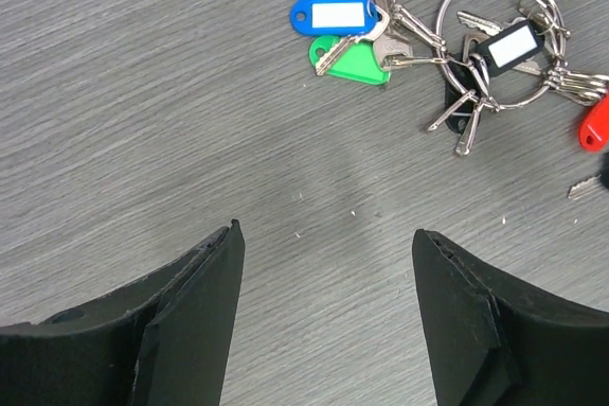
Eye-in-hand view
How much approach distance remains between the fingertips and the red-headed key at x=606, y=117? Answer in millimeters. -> 115 mm or so.
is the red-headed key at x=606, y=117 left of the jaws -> no
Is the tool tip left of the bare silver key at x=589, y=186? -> yes
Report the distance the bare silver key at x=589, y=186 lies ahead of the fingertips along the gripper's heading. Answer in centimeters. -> I'd say 8.6 cm.
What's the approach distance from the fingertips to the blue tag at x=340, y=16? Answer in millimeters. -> Approximately 140 mm.
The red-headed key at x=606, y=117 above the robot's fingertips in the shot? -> Yes.
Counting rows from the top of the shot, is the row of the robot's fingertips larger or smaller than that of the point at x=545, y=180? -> The row number is larger for the robot's fingertips.
